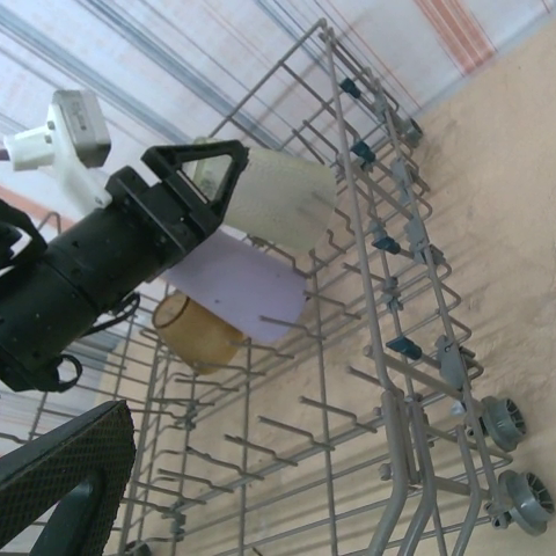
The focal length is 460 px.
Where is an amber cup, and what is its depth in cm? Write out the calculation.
Pixel: (194, 329)
Endpoints: (156, 310), (230, 359)
Span in pixels = √((230 - 156)² + (359 - 310)²) = 89 px
Physical span ≈ 9.5 cm
Depth = focal length × physical span / span in pixels = 460 × 9.5 / 89 = 49.1 cm
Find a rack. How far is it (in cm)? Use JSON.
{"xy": [361, 232], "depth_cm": 25.3}
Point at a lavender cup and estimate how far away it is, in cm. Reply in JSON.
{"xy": [239, 290], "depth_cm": 41.0}
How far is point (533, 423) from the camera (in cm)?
29.9
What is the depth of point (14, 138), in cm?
30.0
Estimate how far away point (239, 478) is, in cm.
44.2
